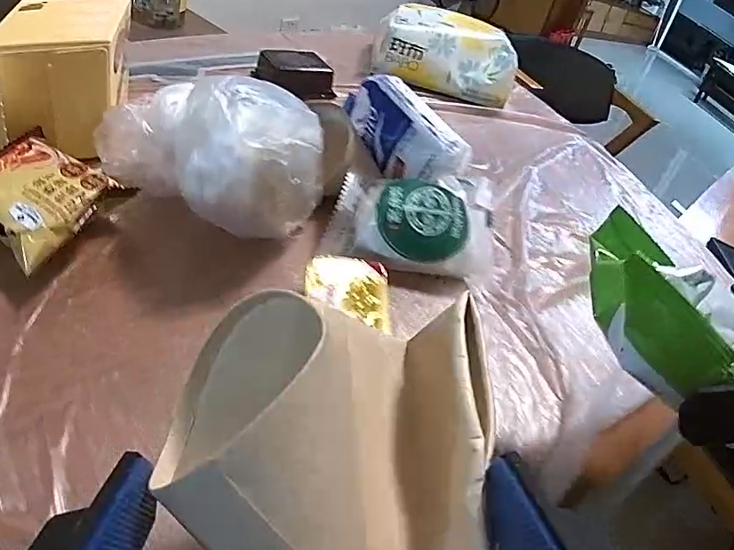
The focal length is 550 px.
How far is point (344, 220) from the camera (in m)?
0.264
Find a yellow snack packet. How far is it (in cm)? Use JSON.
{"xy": [40, 195], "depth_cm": 22.0}
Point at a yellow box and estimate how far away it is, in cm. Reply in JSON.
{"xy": [58, 79], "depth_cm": 23.7}
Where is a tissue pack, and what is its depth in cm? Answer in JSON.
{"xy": [449, 52], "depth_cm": 40.7}
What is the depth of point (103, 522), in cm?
8.6
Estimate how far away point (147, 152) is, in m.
0.247
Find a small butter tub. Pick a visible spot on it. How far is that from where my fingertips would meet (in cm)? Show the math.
Where the fingertips would meet: at (315, 471), depth: about 13.1 cm
Small butter tub: at (347, 288), depth: about 23.4 cm
Ahead = object depth - fingertip depth = 23.4 - 13.1 = 10.3 cm
Right of the fingertips: about 1.3 cm
Down from the fingertips: about -5.3 cm
Total distance = sqrt(ahead^2 + right^2 + down^2) = sqrt(10.3^2 + 1.3^2 + (-5.3)^2) = 11.7 cm
